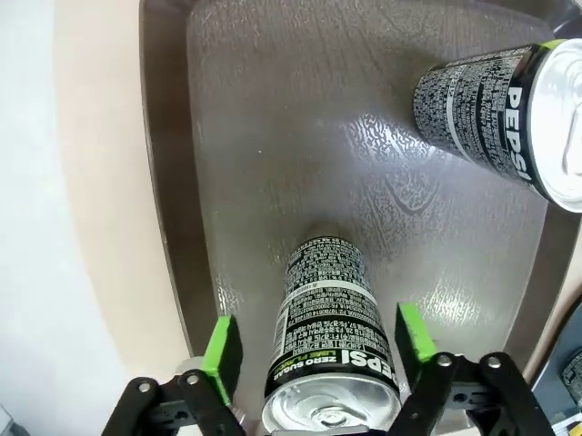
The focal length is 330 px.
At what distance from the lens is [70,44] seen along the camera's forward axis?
0.155 meters

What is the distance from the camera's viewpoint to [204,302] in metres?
0.222

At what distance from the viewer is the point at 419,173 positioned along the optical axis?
0.618 feet

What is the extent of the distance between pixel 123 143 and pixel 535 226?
294 mm

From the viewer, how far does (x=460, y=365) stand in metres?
0.093

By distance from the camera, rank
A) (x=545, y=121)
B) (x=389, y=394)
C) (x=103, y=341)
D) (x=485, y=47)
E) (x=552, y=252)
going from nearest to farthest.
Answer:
(x=545, y=121) < (x=389, y=394) < (x=485, y=47) < (x=552, y=252) < (x=103, y=341)

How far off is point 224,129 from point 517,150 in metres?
0.153

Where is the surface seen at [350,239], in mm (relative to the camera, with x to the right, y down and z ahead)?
(34, 3, 208)

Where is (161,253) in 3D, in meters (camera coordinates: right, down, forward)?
(-0.096, 0.014, 0.219)

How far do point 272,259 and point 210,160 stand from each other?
0.075 metres

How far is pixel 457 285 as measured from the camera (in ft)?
0.727

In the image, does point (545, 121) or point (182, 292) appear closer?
point (545, 121)

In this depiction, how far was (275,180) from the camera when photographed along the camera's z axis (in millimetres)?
193

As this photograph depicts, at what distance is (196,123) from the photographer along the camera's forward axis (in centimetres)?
17.9

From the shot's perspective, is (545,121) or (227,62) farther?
(227,62)

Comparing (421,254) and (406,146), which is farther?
(421,254)

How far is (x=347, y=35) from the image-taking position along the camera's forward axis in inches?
6.18

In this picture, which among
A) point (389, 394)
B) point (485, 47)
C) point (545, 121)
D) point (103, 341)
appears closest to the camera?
point (545, 121)

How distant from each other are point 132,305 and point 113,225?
7.1cm

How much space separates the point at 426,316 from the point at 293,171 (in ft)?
0.489

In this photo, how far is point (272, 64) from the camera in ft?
0.543

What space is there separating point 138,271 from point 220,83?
5.79 inches

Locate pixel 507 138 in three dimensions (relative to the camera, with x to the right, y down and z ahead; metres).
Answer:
(0.061, -0.028, 0.079)
